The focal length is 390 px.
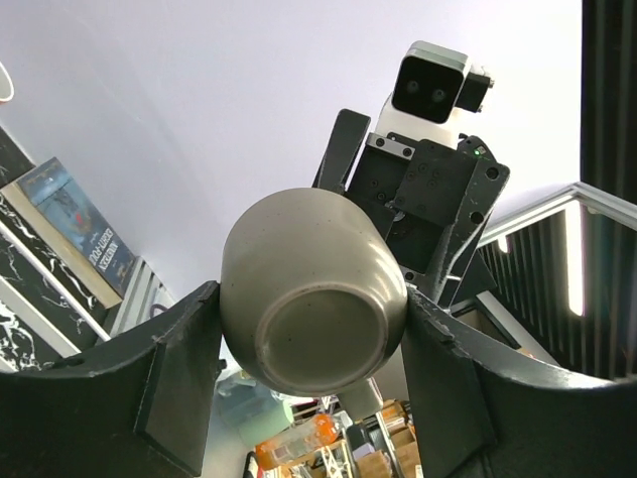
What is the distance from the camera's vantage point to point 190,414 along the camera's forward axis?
10.1 centimetres

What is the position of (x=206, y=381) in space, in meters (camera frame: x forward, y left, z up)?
(0.115, 0.033, -0.042)

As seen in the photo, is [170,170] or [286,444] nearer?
[170,170]

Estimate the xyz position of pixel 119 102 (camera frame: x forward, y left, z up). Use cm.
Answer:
(62.9, 32.0, 21.9)

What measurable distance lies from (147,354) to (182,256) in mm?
748

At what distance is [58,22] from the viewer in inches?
22.35

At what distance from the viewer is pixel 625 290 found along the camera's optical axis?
9.172 feet

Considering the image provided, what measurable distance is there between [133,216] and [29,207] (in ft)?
0.74

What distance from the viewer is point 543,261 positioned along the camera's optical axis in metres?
3.64

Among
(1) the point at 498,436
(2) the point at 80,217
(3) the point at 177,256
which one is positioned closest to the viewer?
(1) the point at 498,436

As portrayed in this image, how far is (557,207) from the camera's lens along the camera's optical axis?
89.8 centimetres

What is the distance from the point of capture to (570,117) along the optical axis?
0.80 metres

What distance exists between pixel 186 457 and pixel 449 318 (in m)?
0.08

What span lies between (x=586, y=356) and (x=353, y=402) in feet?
13.98

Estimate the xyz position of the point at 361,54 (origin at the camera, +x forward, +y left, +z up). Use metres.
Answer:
(0.668, -0.073, 0.312)

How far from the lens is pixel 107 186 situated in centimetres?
68.6

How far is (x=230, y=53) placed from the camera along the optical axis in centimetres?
62.9

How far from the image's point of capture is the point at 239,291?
0.362 ft

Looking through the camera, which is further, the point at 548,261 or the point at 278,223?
the point at 548,261

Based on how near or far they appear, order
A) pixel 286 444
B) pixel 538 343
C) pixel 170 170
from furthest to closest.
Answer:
pixel 538 343 > pixel 286 444 > pixel 170 170

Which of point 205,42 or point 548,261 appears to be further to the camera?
point 548,261

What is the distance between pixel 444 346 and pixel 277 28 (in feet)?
2.13

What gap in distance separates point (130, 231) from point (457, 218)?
669mm
